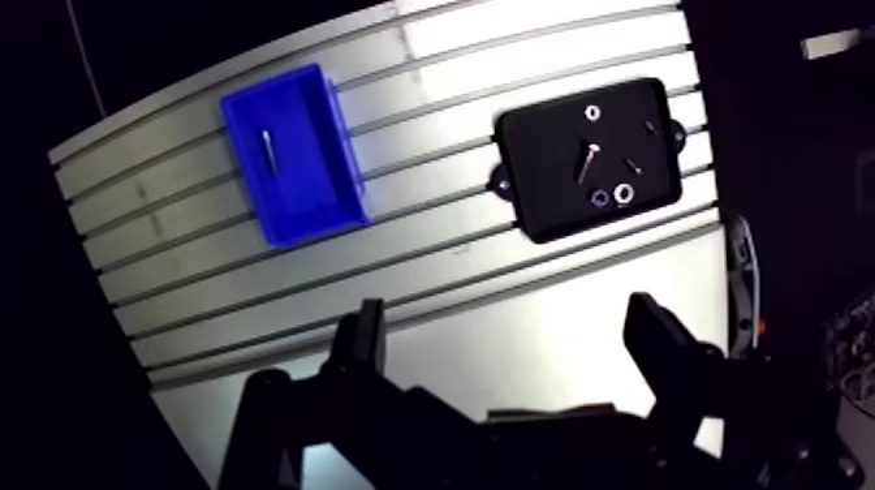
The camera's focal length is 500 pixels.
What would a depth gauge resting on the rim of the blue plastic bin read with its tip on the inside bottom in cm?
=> 7
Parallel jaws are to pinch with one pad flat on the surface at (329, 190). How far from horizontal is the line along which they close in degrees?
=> 89
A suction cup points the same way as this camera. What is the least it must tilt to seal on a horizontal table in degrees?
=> 17
